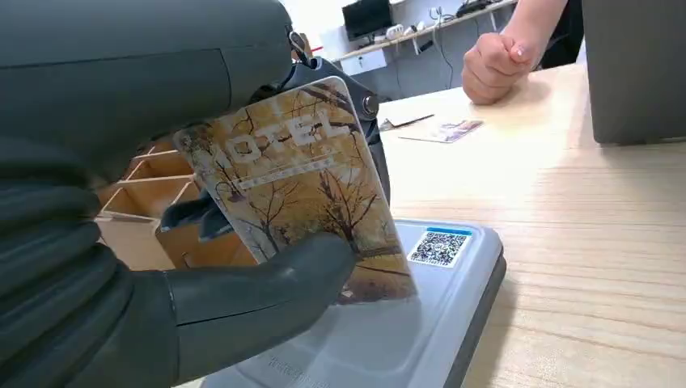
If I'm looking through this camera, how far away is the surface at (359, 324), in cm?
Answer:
That's 14.8 cm.
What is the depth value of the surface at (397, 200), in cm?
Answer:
Its depth is about 31.1 cm.
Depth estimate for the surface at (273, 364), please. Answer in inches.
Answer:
5.8 in.
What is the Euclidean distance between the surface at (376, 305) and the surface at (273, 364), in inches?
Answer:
Straight line: 2.0 in.
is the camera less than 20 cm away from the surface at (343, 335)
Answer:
Yes
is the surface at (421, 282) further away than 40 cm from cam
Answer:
No
